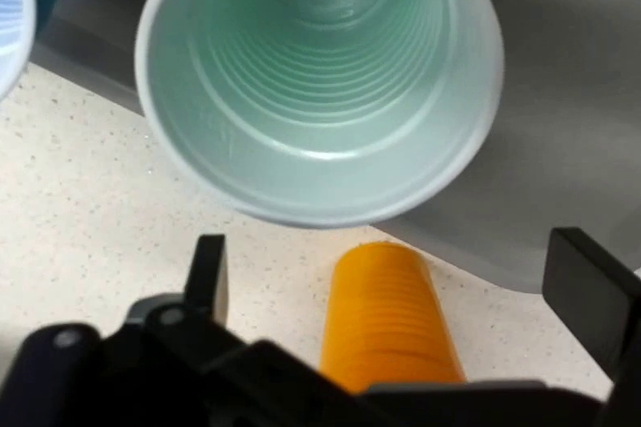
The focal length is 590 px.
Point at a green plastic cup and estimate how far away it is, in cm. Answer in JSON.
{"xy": [322, 51], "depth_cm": 24.0}
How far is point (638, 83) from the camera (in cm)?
26.8
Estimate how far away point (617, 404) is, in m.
0.080
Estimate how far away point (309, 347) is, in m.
0.405
